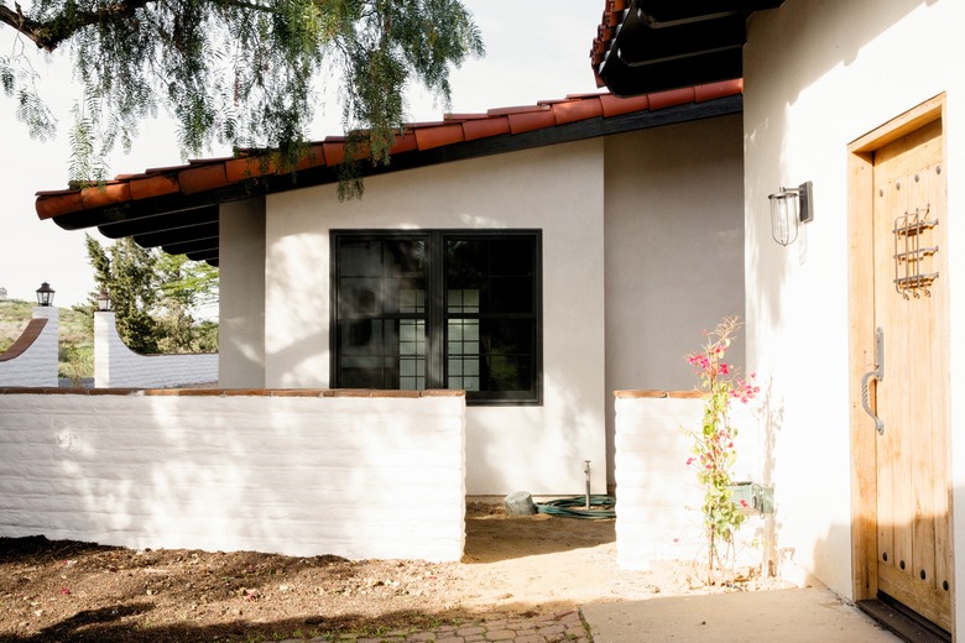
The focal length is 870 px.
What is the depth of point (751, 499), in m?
4.875
